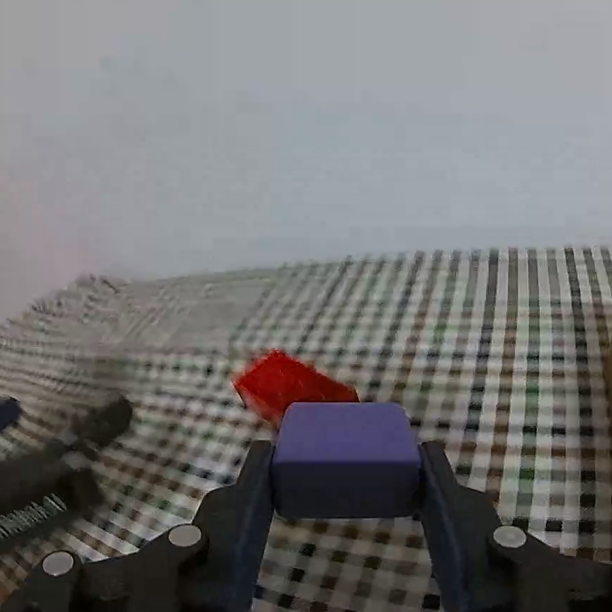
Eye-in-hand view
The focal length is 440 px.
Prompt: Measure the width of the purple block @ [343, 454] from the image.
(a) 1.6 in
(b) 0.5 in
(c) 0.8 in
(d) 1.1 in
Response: a

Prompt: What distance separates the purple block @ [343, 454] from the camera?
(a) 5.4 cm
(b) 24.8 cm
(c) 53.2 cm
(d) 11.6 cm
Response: d

